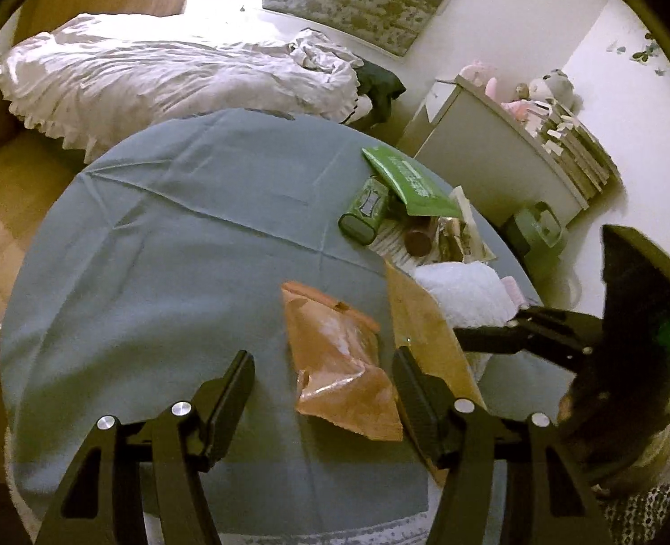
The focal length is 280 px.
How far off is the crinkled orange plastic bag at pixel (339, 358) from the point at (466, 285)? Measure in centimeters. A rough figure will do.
13 centimeters.
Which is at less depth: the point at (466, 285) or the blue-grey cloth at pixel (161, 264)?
The blue-grey cloth at pixel (161, 264).
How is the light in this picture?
Bright at the back, dimmer up front.
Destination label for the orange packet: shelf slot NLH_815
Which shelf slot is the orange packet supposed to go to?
The orange packet should go to shelf slot NLH_815.
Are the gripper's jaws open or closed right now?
They're open.
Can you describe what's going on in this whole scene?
A round table draped in a blue-grey cloth fills most of the view, with a crinkled orange packet near the middle and a cluster of small items, including green packages, toward the right side. Black gripper parts reach in from the bottom and right edges. Behind the table are a bed with rumpled pale bedding and a pale cabinet topped with soft toys and a stack of books or papers.
